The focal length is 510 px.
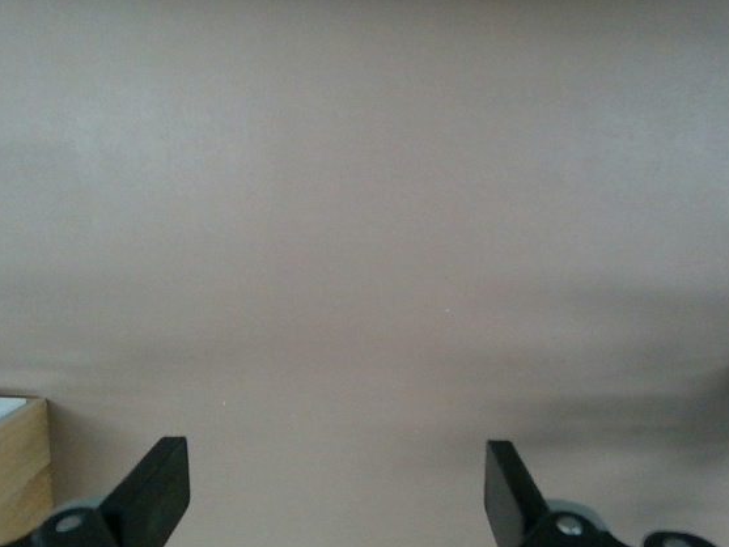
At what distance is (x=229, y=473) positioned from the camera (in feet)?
1.865

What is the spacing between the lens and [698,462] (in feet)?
1.810

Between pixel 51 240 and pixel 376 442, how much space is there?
1.333 feet

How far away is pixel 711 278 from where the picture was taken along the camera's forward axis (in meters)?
0.519

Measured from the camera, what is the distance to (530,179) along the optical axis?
508 millimetres

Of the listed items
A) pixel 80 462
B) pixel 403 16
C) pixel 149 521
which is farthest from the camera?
pixel 80 462

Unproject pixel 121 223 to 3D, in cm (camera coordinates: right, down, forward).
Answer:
(-25.2, -5.2, 52.7)

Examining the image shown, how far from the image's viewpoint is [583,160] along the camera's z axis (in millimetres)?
503

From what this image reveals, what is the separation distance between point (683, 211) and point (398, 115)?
30.9cm

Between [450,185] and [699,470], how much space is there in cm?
42.2

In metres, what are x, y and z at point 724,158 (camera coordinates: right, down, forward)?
(0.365, -0.116, 0.499)

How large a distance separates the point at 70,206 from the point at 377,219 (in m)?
0.318

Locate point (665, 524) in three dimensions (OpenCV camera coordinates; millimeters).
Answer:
(340, 284, 564)

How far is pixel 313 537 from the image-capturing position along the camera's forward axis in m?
0.579

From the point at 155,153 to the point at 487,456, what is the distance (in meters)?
0.467

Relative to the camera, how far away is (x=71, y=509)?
0.136 meters

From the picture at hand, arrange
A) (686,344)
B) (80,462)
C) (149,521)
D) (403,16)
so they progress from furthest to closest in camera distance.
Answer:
(80,462), (686,344), (403,16), (149,521)

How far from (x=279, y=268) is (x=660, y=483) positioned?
0.483m

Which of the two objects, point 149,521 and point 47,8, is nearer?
point 149,521

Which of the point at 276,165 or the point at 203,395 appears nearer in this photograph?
the point at 276,165

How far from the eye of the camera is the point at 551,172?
0.506 meters

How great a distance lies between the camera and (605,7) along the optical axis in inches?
18.88

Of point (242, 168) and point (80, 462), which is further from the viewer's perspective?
point (80, 462)
